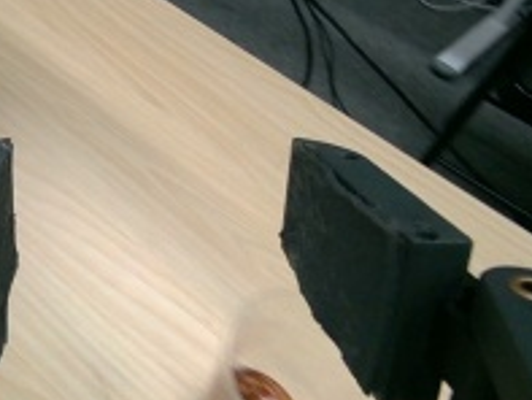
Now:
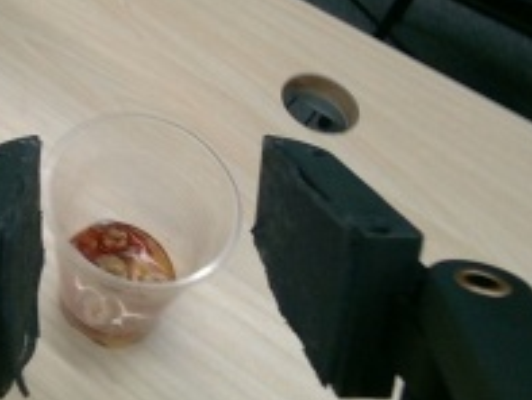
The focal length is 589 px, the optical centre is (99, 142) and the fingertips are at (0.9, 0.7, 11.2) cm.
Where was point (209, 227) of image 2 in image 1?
out of view
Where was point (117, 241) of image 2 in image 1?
[248, 388]
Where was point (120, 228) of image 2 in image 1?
[251, 374]
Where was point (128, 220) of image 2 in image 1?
[258, 367]
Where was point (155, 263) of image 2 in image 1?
out of view
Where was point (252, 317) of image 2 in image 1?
out of view
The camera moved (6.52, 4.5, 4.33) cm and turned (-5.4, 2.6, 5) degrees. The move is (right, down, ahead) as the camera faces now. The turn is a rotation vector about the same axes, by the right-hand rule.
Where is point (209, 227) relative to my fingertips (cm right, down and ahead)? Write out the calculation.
Match in image 1: out of view, so can't triangulate
Depth by eye ≈ 22.6 cm
Right of the camera = (x − centre x) × depth / focal length = (209 − 99) × 22.6 / 589 = 4.2 cm
Down from the camera = (y − centre y) × depth / focal length = (227 − 142) × 22.6 / 589 = 3.3 cm
From the fingertips = (right, down, depth) − fingertips = (4.2, 3.3, 22.6) − (0.9, 0.7, 11.2) = (3.3, 2.6, 11.4) cm
Is that point where the fingertips would close? no
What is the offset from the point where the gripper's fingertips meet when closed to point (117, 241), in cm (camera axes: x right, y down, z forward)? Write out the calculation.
Match in image 1: (248, 388)
Lens distortion: small
With the camera's turn undone = (248, 388) rotated by (5.4, -2.6, -5) degrees = (233, 311)
Disparity in x = 233 − 117 = 116 px
Pixels from centre = 233 − 99 = 134 px
Depth = (focal length × move right − pixels from centre × move ahead) / disparity = (589 × 6.52 − 134 × 4.33) / 116 = (3840.28 − 580.22) / 116 = 3260.06 / 116 = 28.1 cm
Right of the camera = (x − centre x) × depth / focal length = (117 − 99) × 28.1 / 589 = 0.9 cm
Down from the camera = (y − centre y) × depth / focal length = (241 − 142) × 28.1 / 589 = 4.7 cm
From the fingertips = (right, down, depth) − fingertips = (0.9, 4.7, 28.1) − (0.9, 0.7, 11.2) = (0.0, 4.0, 16.9) cm
Is that point where the fingertips would close? no
